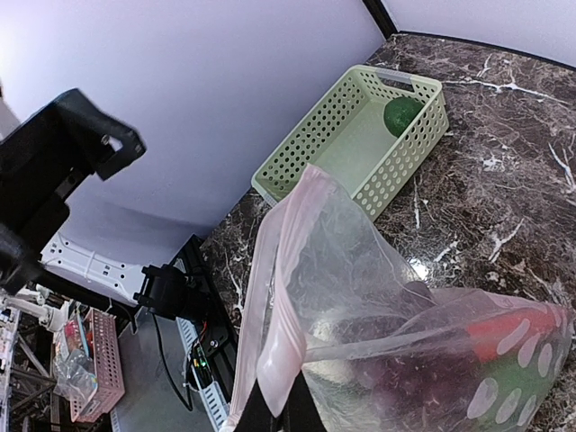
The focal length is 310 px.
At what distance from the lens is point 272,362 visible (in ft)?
0.25

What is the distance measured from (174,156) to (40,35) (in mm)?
378

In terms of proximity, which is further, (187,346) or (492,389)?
(187,346)

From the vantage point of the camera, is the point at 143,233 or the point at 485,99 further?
the point at 143,233

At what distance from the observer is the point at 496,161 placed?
0.35m

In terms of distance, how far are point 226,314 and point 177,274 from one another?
117mm

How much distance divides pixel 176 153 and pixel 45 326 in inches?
40.46

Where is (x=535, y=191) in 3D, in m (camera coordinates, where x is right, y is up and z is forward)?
(0.322, 0.032, 0.294)

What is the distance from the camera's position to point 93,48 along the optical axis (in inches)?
17.16

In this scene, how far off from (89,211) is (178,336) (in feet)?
1.08

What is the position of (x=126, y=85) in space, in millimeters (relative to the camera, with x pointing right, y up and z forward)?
(-292, 250, 501)

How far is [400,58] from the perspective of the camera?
0.57 meters

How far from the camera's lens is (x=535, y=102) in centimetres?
33.2

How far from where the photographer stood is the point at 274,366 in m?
0.07

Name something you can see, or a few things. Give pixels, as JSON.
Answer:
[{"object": "zipper", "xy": [279, 298]}]

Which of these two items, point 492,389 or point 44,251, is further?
point 44,251

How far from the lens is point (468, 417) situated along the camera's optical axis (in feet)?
0.68

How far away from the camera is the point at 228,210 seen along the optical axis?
29.05 inches
